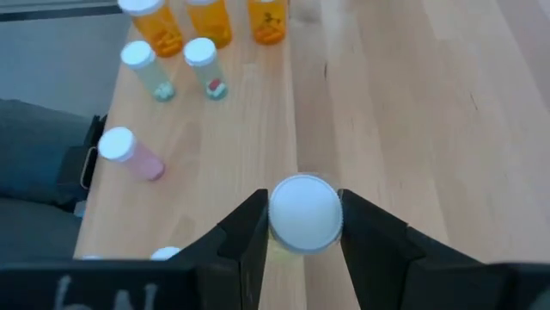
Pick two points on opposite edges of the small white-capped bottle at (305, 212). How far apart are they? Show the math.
Real size ≈ 2.7 cm
Opposite edges: (305, 174), (305, 254)
Size in pixels = 254 - 174 = 80 px
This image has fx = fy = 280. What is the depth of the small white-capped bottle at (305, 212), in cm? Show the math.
Distance = focal length * real size / size in pixels = 280 * 2.7 / 80 = 9.4 cm
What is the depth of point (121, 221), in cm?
24.6
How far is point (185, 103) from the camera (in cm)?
29.2
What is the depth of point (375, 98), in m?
0.331
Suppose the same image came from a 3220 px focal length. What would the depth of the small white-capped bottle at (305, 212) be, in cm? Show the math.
Distance = focal length * real size / size in pixels = 3220 * 2.7 / 80 = 108.7 cm
